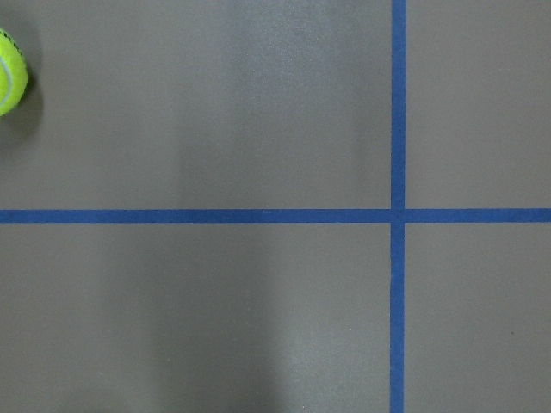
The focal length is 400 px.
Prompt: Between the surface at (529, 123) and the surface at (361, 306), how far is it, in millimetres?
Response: 178

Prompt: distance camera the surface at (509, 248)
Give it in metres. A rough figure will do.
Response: 0.28

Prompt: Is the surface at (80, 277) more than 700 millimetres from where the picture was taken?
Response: no

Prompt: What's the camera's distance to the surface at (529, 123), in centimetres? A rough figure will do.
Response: 28

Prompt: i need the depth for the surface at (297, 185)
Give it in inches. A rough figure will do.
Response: 11

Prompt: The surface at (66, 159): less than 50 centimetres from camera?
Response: yes

